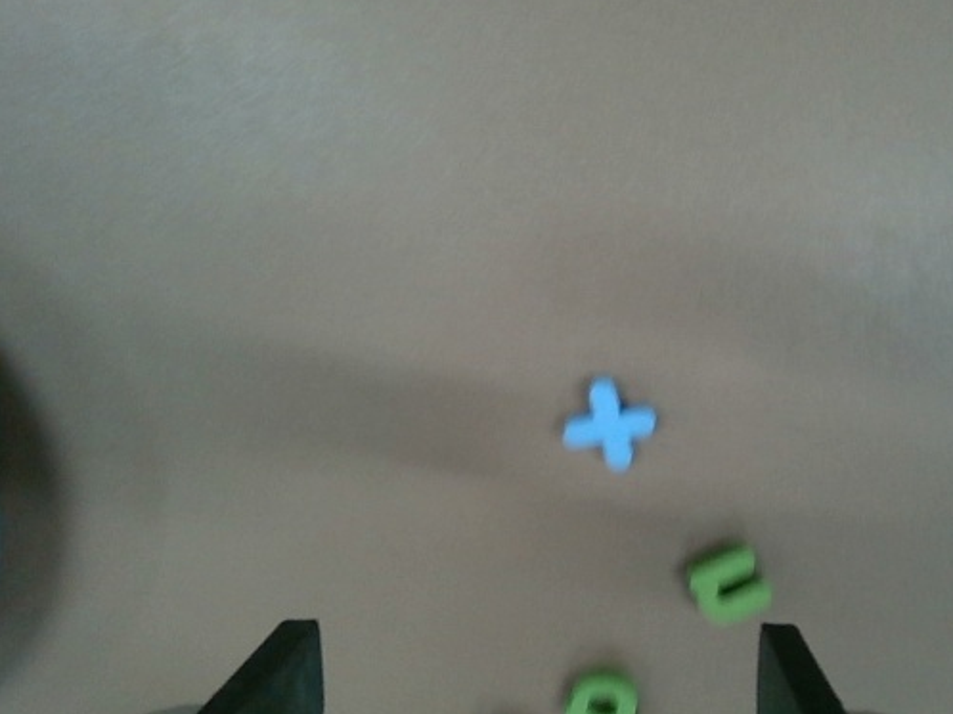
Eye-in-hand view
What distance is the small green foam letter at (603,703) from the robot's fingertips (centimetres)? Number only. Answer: 12.6
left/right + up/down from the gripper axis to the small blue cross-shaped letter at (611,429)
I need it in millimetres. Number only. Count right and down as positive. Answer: [19, -40]
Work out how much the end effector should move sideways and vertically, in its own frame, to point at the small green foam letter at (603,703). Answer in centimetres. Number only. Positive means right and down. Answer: [1.7, 6.6]
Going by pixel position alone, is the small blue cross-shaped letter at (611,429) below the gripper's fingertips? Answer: no
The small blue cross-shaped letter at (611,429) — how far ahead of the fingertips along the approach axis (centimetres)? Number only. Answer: 8.5
